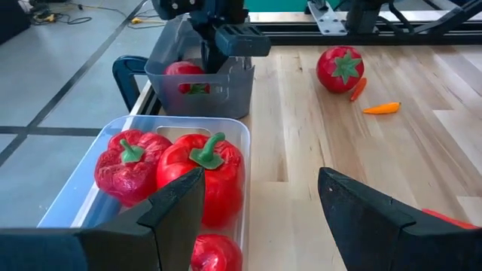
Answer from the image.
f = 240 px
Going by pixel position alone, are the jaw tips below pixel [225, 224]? no
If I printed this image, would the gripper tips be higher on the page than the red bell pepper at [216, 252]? yes
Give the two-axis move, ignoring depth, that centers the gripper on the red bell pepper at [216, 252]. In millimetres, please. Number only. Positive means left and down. [26, 60]
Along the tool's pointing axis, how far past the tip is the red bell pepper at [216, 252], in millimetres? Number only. 17
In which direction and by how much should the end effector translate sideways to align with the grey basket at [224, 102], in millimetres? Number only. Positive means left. 35
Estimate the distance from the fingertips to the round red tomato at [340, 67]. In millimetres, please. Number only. 295
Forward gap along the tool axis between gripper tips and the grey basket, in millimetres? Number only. 224
